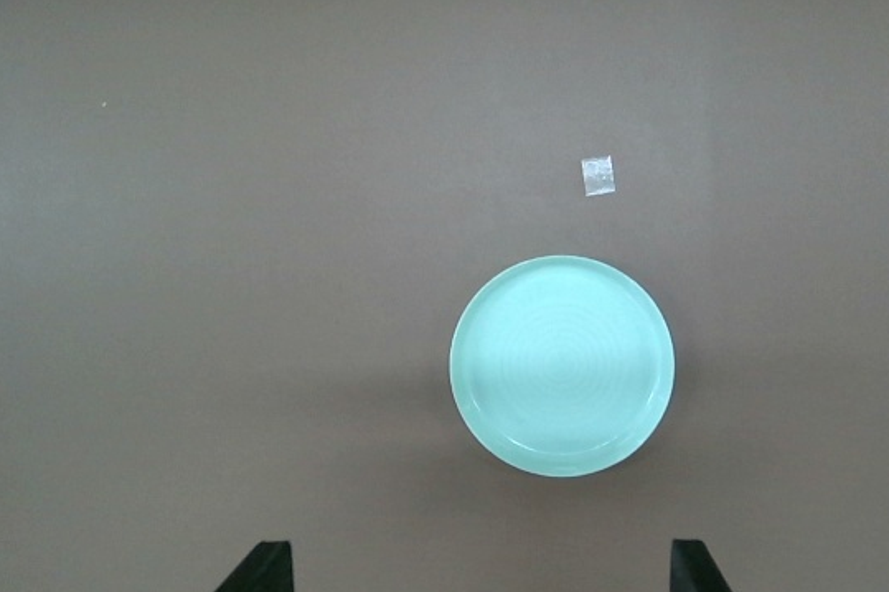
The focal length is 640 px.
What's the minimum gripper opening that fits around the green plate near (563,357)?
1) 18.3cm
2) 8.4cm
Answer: 1)
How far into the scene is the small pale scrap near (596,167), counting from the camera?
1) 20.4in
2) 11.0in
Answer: 1)
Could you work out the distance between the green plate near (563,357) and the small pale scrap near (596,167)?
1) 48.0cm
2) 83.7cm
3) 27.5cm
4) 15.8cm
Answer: 4)
